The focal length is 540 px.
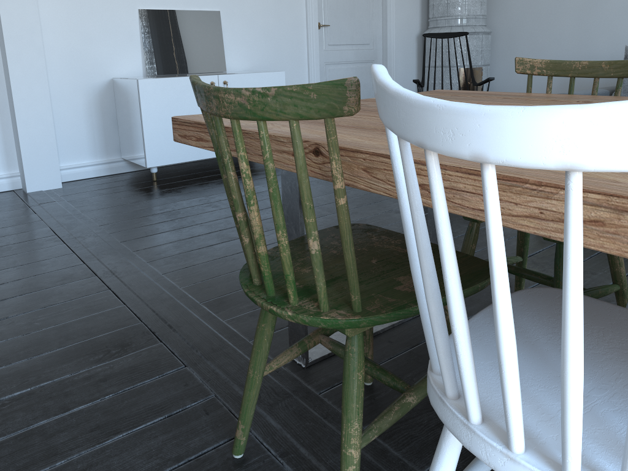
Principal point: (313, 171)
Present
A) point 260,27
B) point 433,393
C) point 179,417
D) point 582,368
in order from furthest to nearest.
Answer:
point 260,27
point 179,417
point 433,393
point 582,368

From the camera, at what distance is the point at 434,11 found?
5.73m

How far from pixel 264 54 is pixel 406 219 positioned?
4.37m

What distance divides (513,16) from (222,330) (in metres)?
5.10

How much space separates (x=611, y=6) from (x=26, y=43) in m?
4.83

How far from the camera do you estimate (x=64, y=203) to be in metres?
3.36

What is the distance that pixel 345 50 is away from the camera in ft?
18.0

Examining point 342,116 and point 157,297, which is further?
point 157,297

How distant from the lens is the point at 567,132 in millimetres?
397

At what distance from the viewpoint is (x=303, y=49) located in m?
5.11

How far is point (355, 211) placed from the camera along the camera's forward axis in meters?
2.98

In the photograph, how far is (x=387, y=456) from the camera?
1167 mm

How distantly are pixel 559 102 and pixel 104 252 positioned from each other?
1.99m

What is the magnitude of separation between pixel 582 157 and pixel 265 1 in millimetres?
4679

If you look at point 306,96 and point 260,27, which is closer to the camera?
point 306,96

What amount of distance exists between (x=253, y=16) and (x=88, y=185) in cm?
202

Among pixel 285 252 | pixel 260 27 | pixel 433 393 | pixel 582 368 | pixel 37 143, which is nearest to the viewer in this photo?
pixel 582 368

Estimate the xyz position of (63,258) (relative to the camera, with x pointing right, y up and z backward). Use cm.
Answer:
(-112, -39, -242)

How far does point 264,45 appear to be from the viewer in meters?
4.85

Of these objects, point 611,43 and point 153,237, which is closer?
point 153,237

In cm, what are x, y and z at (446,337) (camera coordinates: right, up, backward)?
(16, -20, -64)

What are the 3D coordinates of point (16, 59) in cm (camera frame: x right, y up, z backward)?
(-193, 72, -351)

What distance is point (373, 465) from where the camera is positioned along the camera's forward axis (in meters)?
1.14
